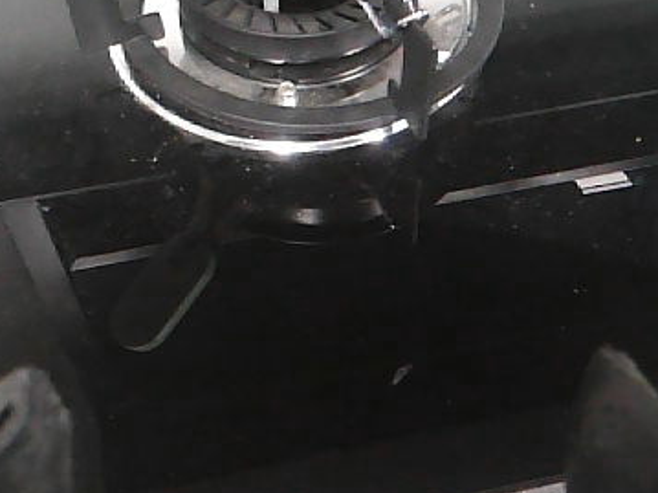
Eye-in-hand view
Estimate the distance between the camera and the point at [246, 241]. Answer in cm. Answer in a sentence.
The camera depth at the point at [246, 241] is 34.7 cm.
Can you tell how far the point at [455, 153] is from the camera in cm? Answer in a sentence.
The distance from the camera to the point at [455, 153] is 37.2 cm.
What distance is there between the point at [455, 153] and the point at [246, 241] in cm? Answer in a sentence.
The point at [246, 241] lies at a distance from the point at [455, 153] of about 9.5 cm.
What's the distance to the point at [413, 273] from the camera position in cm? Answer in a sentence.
The distance between the lens and the point at [413, 273] is 33.6 cm.
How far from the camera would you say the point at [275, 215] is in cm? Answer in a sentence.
The point at [275, 215] has a depth from the camera of 35.4 cm.
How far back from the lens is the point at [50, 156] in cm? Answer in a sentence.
The distance between the lens and the point at [50, 156] is 37.5 cm.
